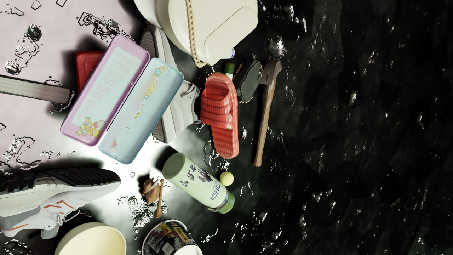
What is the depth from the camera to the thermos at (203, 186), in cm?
86.3
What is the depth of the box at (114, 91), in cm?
60.8
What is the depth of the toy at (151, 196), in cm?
79.9
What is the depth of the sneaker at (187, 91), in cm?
73.6
